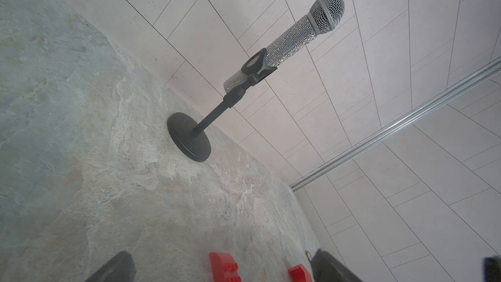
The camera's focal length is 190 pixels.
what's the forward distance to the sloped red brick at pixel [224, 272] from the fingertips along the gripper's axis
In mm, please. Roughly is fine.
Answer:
89
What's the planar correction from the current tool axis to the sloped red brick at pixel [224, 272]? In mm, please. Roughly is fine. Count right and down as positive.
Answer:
(-1, 154)
